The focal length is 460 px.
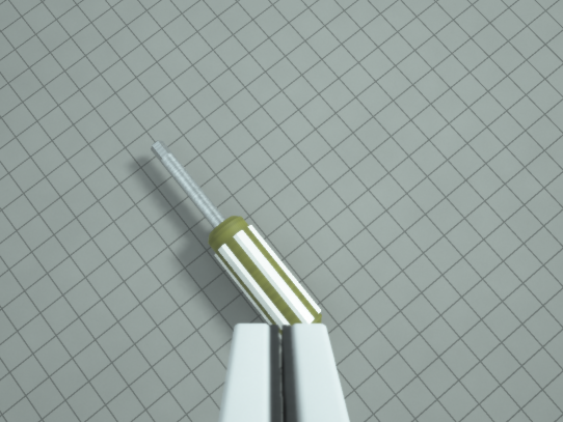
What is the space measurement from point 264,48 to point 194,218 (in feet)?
0.362

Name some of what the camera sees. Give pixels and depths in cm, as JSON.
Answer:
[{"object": "screwdriver", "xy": [246, 255], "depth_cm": 23.5}]

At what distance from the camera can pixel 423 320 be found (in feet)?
0.837

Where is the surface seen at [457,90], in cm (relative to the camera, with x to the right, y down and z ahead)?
(10.3, -7.1, 27.5)

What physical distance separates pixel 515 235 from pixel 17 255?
0.915ft

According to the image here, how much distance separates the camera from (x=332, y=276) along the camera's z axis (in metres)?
0.258

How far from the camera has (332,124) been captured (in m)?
0.271

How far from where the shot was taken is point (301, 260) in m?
0.259

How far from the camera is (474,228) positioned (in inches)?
10.36

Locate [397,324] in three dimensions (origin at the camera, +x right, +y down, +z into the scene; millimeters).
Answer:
(63, 61, 255)

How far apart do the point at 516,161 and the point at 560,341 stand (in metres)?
0.101

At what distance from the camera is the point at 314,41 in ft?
0.913

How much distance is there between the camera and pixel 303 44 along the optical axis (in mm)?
278

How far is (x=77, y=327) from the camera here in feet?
0.823

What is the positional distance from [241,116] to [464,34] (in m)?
0.142
